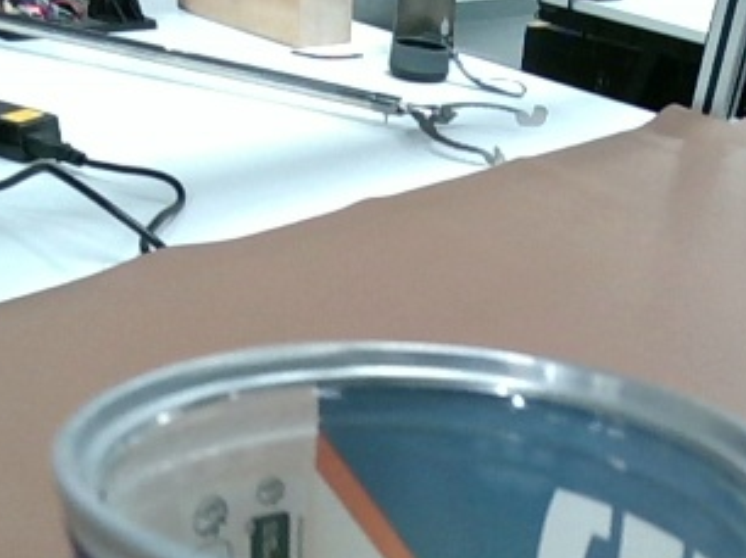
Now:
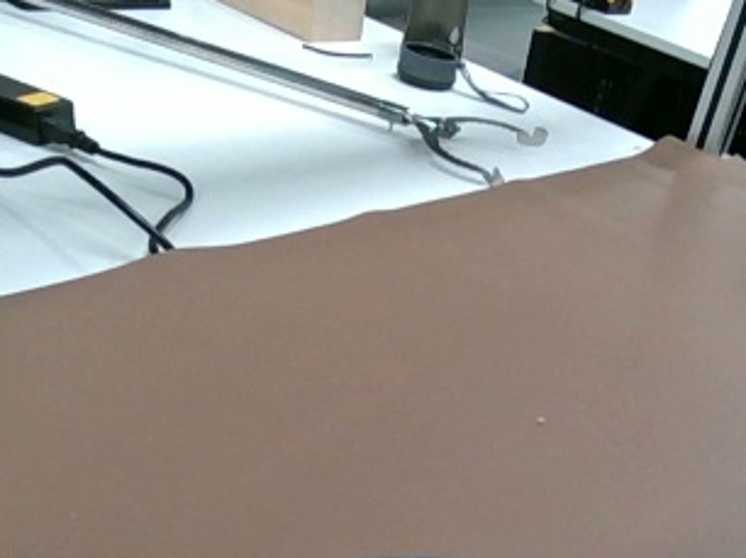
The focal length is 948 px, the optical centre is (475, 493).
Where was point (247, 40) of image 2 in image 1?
[235, 49]
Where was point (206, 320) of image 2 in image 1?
[201, 313]
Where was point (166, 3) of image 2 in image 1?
[152, 23]
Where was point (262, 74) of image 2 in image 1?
[251, 78]
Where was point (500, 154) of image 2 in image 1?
[500, 135]
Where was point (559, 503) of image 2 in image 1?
hidden
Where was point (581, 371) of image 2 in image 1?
[601, 335]
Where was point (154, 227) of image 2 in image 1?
[145, 228]
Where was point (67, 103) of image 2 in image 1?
[51, 118]
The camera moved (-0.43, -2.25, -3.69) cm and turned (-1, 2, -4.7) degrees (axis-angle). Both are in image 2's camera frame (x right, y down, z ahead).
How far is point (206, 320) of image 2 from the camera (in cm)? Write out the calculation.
In image 1: (201, 313)
Lens distortion: small
With the camera's turn undone = (201, 313) rotated by (1, -2, 4.7) degrees = (180, 270)
Shift in y = 270 − 320 = -50 px
Pixels from centre = 270 − 493 = -223 px
Depth = (focal length × move down − pixels from centre × move ahead) ÷ shift = (948 × (-2.25) − (-223) × (-3.69)) ÷ (-50) = (-2133 − 822.87) ÷ (-50) = -2955.87 ÷ (-50) = 59.1 cm
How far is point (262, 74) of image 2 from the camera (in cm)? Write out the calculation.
In image 1: (251, 78)
Lens distortion: small
With the camera's turn undone = (251, 78) rotated by (1, -2, 4.7) degrees = (250, 36)
Shift in y = 36 − 74 = -38 px
Pixels from centre = 36 − 493 = -457 px
Depth = (focal length × move down − pixels from centre × move ahead) ÷ shift = (948 × (-2.25) − (-457) × (-3.69)) ÷ (-38) = (-2133 − 1686.33) ÷ (-38) = -3819.33 ÷ (-38) = 100.5 cm
